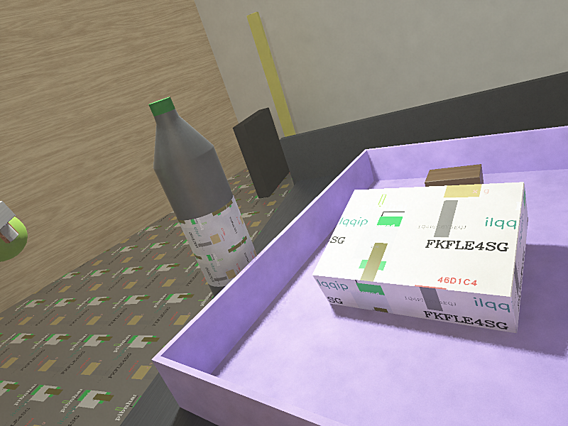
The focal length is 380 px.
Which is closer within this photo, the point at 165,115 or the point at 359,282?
the point at 359,282

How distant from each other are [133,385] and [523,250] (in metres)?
1.846

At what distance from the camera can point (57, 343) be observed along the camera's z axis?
7.688ft

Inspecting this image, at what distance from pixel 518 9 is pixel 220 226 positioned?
2602 mm

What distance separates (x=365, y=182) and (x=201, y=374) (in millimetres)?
555

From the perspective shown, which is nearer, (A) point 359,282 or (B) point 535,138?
(A) point 359,282

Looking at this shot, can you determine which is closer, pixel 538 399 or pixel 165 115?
pixel 538 399

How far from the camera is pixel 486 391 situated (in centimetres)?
34.0

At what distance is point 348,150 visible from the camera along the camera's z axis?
92.3 cm

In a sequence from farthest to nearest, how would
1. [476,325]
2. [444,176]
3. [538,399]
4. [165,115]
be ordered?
[444,176], [165,115], [476,325], [538,399]

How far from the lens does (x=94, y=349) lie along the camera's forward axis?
2163mm

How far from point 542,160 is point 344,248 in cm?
41.6

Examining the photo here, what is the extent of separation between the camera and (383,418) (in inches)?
13.66

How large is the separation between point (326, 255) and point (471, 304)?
178mm

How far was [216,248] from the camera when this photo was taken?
0.541 m

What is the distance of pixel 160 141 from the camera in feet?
1.638

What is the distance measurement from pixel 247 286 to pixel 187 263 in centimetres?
238.3

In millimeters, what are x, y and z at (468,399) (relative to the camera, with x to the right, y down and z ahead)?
(164, 165, 338)

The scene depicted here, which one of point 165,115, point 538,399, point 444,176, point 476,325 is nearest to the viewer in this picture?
point 538,399

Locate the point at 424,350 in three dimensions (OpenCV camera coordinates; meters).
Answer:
(0.147, 0.144, 0.400)

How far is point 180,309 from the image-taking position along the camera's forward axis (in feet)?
7.424

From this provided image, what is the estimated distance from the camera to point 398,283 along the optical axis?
1.361 feet

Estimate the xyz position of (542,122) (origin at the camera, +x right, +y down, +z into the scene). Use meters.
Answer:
(0.517, -0.181, 0.764)
